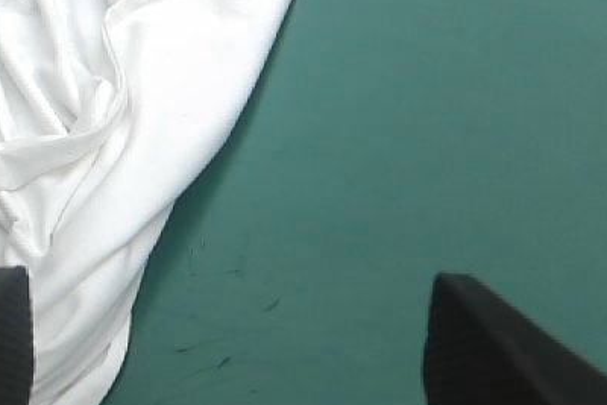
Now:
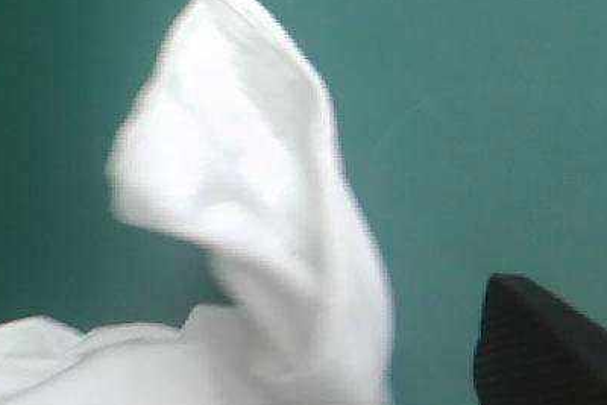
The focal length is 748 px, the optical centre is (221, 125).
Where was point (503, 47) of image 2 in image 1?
out of view
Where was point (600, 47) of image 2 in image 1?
out of view
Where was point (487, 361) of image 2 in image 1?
on the gripper
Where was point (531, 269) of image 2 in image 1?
out of view
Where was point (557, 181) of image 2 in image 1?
out of view
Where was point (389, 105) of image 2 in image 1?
out of view
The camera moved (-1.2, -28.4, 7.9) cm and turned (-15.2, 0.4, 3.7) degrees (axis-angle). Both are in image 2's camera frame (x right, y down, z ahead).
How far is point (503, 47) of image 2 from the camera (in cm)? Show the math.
In image 1: out of view, so can't triangulate
Depth ≈ 36.7 cm
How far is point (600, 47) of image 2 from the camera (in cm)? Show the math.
In image 1: out of view, so can't triangulate
Depth ≈ 36.3 cm
